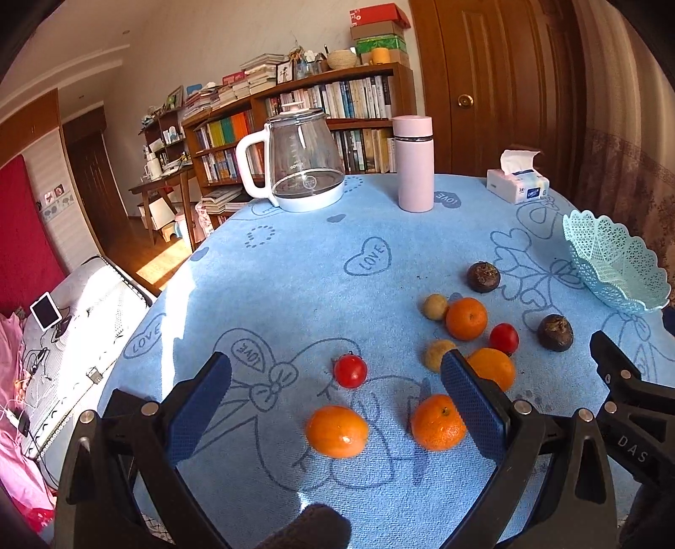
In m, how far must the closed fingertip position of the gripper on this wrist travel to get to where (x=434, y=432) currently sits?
0.087

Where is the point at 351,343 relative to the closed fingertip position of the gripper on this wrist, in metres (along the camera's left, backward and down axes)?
(-0.015, -0.104, 0.026)

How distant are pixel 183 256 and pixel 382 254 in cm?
228.2

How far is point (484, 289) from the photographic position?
250 millimetres

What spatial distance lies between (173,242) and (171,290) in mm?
2624

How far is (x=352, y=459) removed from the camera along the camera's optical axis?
0.149m

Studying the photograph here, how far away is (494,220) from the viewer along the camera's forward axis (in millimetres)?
365

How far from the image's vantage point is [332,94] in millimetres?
1016

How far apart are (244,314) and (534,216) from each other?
0.495 metres

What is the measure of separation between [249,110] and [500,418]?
174.0 cm

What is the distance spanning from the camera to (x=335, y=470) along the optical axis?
14.3 centimetres

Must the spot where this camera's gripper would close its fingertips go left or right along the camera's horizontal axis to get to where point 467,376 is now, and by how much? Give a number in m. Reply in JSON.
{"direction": "right", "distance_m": 0.050}

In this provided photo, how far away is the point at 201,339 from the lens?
25.3 cm

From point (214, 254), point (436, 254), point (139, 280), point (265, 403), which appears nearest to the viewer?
point (265, 403)

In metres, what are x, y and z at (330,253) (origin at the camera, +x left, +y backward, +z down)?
(0.007, -0.352, -0.033)

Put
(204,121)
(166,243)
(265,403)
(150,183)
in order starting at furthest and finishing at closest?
(166,243) → (150,183) → (204,121) → (265,403)

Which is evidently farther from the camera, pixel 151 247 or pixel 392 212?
pixel 151 247

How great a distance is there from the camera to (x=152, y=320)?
28.0 cm

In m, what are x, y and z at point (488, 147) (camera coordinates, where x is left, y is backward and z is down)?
(-0.722, -0.954, -0.617)

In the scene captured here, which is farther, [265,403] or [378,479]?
[265,403]

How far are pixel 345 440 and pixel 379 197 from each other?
0.434m

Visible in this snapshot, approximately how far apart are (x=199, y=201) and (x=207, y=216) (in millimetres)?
226

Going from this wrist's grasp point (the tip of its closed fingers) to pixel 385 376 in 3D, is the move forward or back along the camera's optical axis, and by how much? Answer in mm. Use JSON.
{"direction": "forward", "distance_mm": 72}

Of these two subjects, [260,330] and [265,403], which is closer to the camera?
[265,403]

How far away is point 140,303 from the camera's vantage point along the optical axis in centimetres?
96.2

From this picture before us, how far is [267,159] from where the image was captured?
444 millimetres

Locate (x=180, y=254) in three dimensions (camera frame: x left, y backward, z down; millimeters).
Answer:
(1462, -2145, -222)
